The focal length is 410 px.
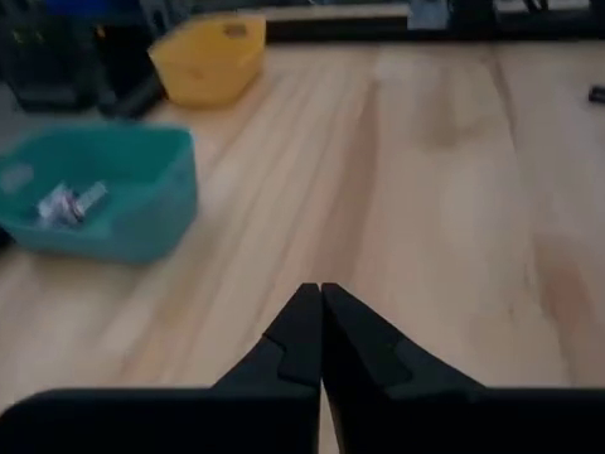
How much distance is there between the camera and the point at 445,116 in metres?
0.413

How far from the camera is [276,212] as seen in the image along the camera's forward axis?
320 millimetres

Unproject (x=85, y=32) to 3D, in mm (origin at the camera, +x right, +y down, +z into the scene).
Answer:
(-1248, -1117, 2259)

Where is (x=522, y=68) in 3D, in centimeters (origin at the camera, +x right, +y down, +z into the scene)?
(25.1, -18.1, 48.0)

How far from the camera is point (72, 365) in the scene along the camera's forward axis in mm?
229

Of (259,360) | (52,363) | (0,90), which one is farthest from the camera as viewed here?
(0,90)

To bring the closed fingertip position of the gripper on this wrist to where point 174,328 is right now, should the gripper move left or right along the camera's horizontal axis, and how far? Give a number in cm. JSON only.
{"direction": "left", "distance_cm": 8.2}

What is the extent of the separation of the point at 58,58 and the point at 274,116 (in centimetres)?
257.0

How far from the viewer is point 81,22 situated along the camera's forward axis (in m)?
2.236

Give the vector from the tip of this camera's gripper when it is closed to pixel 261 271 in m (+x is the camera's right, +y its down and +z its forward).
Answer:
(-0.032, 0.010, 0.165)

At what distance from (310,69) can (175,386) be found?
0.429m

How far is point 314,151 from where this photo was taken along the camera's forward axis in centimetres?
38.1

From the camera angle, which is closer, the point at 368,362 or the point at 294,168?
the point at 368,362

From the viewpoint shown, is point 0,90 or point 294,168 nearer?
point 294,168

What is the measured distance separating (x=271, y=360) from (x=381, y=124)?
1.235 feet

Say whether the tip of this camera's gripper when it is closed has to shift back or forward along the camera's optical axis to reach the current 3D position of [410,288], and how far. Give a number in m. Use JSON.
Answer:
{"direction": "forward", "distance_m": 0.146}

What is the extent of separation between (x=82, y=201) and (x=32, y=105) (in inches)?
114.69

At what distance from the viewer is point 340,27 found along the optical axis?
606mm

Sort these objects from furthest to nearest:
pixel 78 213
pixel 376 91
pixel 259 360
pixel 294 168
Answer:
1. pixel 376 91
2. pixel 294 168
3. pixel 78 213
4. pixel 259 360

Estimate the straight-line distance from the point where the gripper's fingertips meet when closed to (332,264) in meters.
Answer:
0.167

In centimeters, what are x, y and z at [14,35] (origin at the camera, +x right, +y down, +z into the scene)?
(-173.7, -115.2, 234.5)

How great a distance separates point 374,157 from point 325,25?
34.8 cm

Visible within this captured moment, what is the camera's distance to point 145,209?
258 millimetres

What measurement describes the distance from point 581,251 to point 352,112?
24.8 cm

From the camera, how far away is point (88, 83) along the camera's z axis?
2.508 metres

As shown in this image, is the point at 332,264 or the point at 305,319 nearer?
the point at 305,319

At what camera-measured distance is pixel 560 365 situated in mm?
213
